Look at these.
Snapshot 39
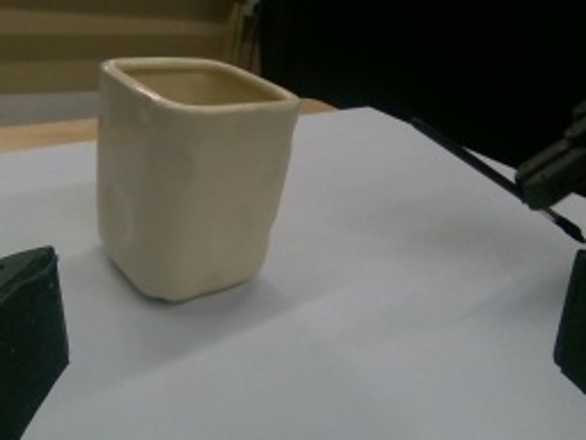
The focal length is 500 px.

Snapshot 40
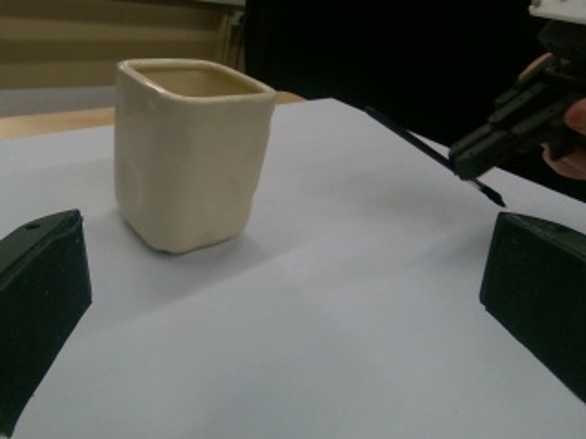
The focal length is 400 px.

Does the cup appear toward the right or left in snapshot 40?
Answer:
Left
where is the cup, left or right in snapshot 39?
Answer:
Left
